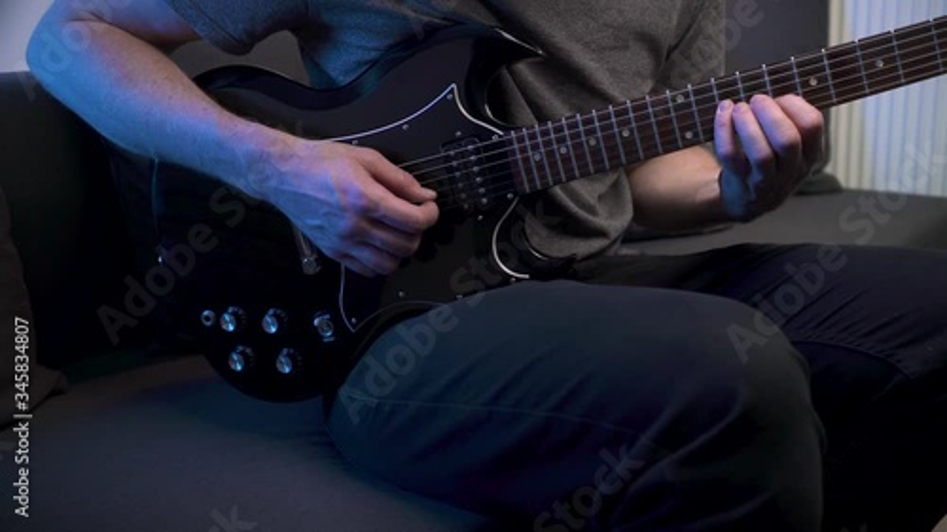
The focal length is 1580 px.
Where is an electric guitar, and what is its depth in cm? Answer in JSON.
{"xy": [468, 171], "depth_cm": 143.5}
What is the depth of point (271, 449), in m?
1.439
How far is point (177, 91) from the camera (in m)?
1.467
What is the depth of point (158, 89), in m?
1.471
